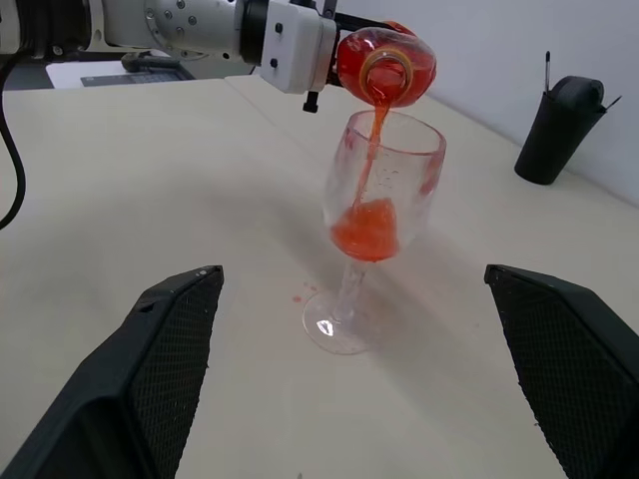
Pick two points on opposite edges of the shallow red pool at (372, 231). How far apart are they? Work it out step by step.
Real size ≈ 4.1 cm
Edges: (333, 240), (395, 226)
Size in pixels = √((395 - 333)² + (240 - 226)²) = 64 px
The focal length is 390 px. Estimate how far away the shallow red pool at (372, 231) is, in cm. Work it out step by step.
Distance = focal length × real size / size in pixels = 390 × 4.1 / 64 = 25.0 cm
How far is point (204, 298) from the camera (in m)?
0.09
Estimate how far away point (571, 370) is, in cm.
7.0
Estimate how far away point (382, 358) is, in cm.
31.3
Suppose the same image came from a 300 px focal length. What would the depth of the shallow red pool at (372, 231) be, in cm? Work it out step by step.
Distance = focal length × real size / size in pixels = 300 × 4.1 / 64 = 19.2 cm
